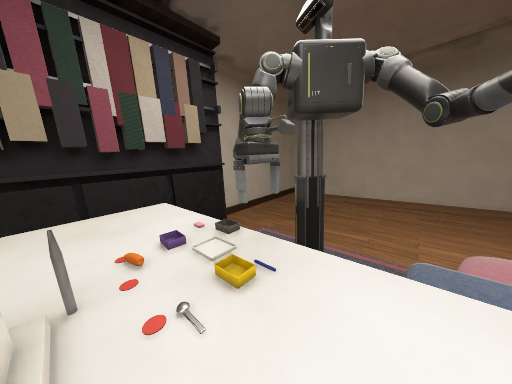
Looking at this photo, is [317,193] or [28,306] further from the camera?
[317,193]

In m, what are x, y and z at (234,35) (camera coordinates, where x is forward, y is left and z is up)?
(2.490, 0.297, 2.162)

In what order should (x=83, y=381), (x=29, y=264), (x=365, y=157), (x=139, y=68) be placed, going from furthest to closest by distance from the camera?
(x=365, y=157) > (x=139, y=68) > (x=29, y=264) > (x=83, y=381)

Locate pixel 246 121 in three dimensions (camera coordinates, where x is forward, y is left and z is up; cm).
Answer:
(40.1, 2.1, 15.7)

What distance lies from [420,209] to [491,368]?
3.82 m

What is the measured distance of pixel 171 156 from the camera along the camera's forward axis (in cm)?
220.4

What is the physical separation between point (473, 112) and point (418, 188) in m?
3.94

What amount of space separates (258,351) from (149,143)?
225.0cm

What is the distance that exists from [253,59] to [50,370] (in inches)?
151.48

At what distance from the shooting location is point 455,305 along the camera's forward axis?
0.34 metres

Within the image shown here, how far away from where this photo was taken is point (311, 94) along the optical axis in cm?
71.3

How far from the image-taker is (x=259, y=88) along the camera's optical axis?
0.39 m

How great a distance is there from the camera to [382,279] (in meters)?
0.42

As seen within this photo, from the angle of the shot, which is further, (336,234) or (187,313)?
(336,234)

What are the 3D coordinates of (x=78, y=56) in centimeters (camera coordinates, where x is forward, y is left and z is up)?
(155.3, 152.9, 116.7)

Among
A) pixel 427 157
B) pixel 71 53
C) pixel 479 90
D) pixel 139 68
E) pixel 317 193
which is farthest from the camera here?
pixel 427 157

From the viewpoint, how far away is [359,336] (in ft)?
0.96

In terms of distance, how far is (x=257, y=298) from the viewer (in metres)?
0.38

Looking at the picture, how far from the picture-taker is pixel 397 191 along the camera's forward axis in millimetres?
3680

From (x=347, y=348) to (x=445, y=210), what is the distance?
4059mm

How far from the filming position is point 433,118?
546 millimetres

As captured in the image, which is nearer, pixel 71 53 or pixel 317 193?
pixel 317 193

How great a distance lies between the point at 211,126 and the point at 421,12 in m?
3.02
